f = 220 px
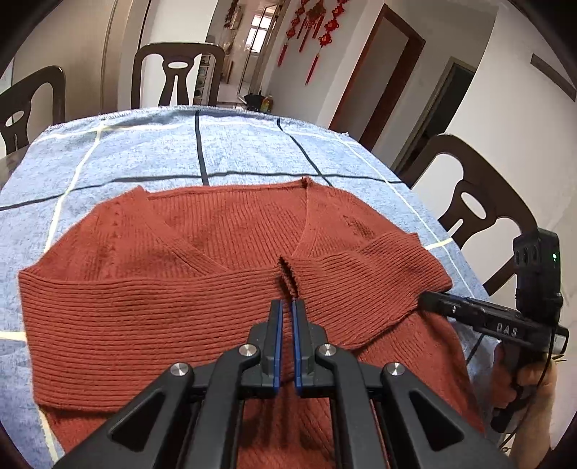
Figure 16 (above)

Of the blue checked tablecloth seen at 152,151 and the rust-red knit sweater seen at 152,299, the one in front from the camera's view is the rust-red knit sweater.
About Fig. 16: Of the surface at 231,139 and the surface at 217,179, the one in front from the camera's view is the surface at 217,179.
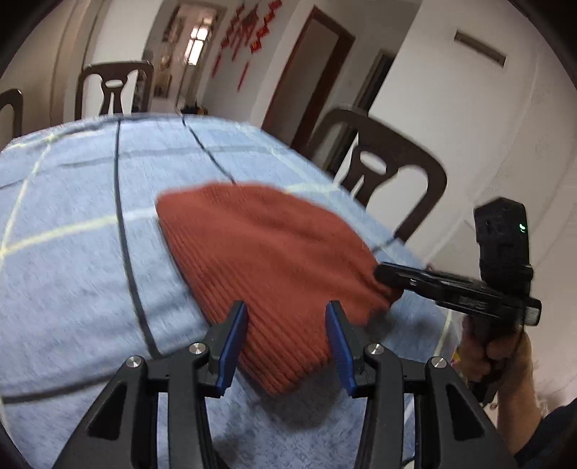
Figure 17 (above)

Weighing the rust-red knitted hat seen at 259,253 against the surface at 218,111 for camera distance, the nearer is the rust-red knitted hat seen at 259,253.
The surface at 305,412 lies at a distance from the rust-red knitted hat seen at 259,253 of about 116 mm.
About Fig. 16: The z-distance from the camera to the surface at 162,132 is 255 mm.
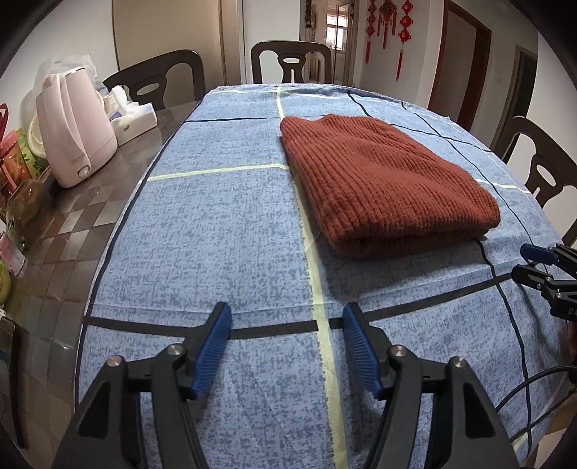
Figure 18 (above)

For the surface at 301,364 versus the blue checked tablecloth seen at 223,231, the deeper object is the blue checked tablecloth seen at 223,231.
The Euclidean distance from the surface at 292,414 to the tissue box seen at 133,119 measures 500 mm.
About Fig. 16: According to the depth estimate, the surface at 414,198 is 371 mm from the camera.
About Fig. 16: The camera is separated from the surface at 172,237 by 153 mm.
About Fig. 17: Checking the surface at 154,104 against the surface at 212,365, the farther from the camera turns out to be the surface at 154,104.
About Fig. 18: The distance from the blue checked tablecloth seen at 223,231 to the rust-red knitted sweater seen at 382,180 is 116 mm.
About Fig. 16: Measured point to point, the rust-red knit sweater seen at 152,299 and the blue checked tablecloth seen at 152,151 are 204 mm apart.
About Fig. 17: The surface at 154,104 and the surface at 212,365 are 4408 mm apart.
